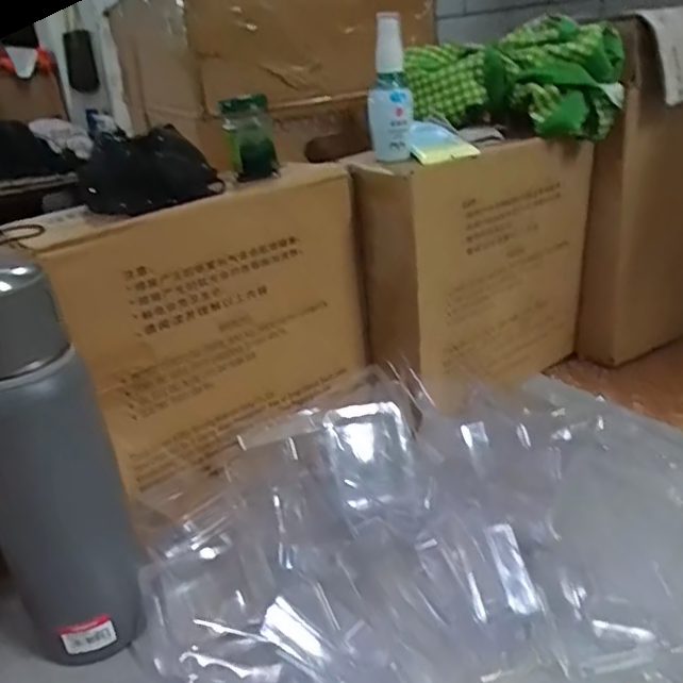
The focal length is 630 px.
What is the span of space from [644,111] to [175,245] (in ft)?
1.658

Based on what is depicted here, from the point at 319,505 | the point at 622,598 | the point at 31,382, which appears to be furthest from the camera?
the point at 319,505

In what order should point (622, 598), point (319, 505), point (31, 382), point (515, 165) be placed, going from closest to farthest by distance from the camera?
point (31, 382), point (622, 598), point (319, 505), point (515, 165)

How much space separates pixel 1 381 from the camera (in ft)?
1.134

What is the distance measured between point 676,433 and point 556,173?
290mm

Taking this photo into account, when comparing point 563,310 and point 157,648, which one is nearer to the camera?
point 157,648

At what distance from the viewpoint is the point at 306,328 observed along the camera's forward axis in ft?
1.901

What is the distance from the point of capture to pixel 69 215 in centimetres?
48.9

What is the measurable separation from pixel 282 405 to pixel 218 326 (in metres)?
0.111

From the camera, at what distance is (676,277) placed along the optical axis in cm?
78.3

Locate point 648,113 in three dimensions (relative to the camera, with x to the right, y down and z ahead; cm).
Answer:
(32.3, -24.0, 66.2)

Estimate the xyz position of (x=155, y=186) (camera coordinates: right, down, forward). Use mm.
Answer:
(-164, -136, 554)

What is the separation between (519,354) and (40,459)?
502 millimetres

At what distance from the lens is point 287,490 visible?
534 millimetres

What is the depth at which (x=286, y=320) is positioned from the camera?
0.565 m

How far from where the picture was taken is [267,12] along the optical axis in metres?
0.860

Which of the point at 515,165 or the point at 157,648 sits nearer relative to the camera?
the point at 157,648

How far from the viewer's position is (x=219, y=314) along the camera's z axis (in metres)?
0.526

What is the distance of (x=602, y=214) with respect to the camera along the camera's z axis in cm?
71.1

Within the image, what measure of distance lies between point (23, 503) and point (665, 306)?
73.7cm

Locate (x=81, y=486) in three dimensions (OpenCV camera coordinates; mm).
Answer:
(-185, 103, 448)

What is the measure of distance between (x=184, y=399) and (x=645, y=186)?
1.787ft

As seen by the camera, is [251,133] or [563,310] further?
[563,310]
